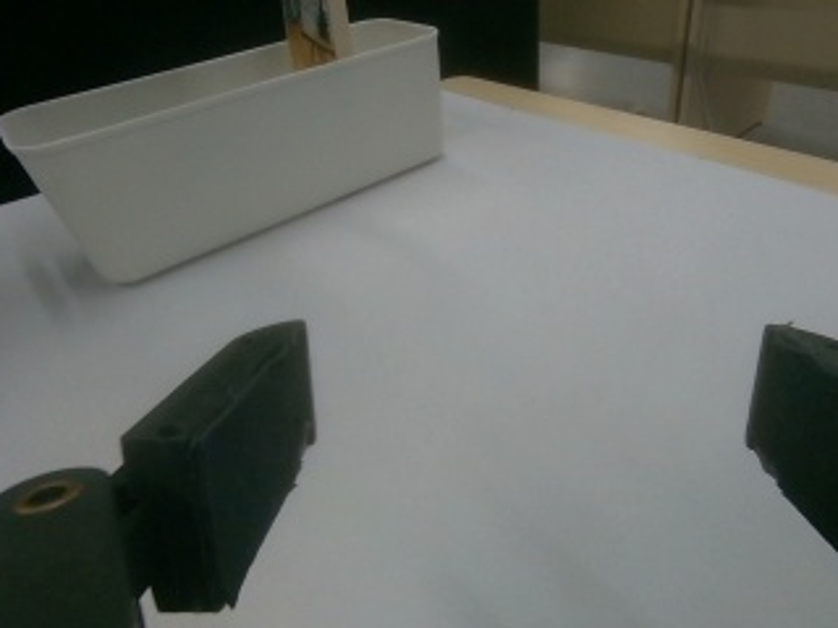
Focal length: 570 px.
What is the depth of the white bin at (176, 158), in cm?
36.5
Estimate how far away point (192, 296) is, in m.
0.339
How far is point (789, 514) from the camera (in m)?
0.198
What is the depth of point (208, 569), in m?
0.067
